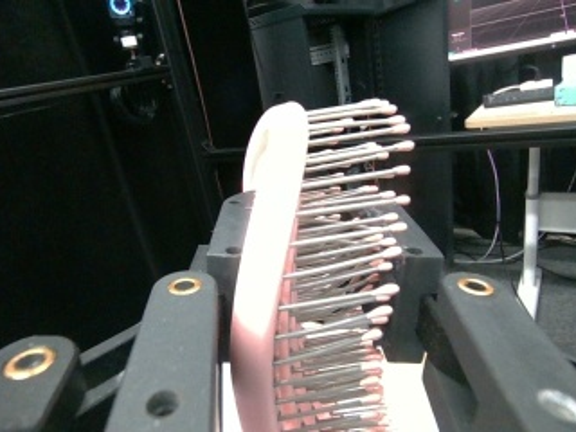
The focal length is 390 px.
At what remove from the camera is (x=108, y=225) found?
1.235 metres

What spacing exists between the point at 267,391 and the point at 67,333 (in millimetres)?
1282

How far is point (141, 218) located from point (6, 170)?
17.27 inches

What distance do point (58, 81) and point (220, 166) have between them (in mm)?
596

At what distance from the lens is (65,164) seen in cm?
110.9

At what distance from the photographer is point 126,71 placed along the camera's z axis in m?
1.179

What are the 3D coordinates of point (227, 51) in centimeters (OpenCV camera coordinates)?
(-20.3, -55.2, 130.1)

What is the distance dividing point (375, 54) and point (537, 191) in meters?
0.874

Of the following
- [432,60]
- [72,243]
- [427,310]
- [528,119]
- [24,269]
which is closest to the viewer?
[427,310]

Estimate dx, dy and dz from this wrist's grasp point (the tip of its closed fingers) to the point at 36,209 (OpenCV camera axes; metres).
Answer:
(-0.696, -0.024, 0.936)

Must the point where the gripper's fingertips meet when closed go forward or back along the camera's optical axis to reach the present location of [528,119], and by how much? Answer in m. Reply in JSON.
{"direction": "forward", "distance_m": 0.832}

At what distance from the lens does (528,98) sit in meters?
1.112

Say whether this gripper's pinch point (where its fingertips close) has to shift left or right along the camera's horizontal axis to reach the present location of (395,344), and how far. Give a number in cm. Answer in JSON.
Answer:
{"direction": "right", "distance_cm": 1.8}

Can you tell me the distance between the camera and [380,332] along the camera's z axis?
84mm

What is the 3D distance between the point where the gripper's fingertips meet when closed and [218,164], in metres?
1.368

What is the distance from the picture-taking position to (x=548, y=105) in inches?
41.23

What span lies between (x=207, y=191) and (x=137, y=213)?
0.265 metres

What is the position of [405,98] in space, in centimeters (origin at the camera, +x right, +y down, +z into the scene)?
(47.7, -47.9, 160.1)

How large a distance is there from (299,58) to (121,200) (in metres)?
0.836

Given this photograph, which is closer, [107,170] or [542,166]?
[107,170]

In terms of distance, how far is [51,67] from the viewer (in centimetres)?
105.0

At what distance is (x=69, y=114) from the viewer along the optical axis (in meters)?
1.107

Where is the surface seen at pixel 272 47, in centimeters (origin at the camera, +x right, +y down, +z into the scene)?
(-5.7, -62.0, 143.7)

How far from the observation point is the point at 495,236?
61.79 inches

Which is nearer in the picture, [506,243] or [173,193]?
[173,193]

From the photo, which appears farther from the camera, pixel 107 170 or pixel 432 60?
pixel 432 60

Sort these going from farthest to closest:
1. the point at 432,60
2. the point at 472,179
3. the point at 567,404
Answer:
the point at 472,179 > the point at 432,60 > the point at 567,404
